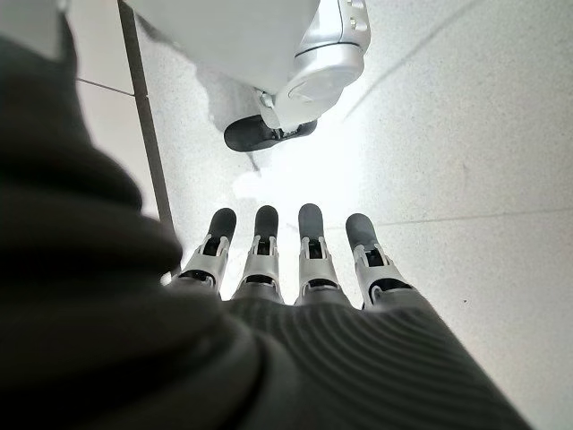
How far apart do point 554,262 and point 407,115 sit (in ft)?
1.501

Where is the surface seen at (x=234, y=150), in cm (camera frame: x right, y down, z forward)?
(-6.1, -13.7, 55.1)

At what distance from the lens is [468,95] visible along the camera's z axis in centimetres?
51.0

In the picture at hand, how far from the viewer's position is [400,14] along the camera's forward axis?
1.592 feet

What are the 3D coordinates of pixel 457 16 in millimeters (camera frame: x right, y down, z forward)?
(361, -371, 483)

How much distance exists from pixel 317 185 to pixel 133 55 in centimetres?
44.4

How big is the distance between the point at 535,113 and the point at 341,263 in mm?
480

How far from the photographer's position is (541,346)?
0.597 meters

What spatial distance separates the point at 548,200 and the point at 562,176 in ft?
0.177

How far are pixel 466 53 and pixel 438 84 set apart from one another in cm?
7.3

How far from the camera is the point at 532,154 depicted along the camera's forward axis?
0.519m

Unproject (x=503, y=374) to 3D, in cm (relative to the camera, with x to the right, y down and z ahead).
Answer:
(57.5, 37.7, 62.0)

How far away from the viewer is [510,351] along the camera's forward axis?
0.606 metres

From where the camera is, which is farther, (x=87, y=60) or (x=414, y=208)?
(x=414, y=208)

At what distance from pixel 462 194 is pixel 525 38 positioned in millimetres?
311

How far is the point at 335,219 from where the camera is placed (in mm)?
579

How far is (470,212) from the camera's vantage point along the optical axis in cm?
55.2

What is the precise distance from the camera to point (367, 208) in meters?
0.567

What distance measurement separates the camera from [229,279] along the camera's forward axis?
0.642 meters

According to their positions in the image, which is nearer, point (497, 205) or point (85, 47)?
point (85, 47)
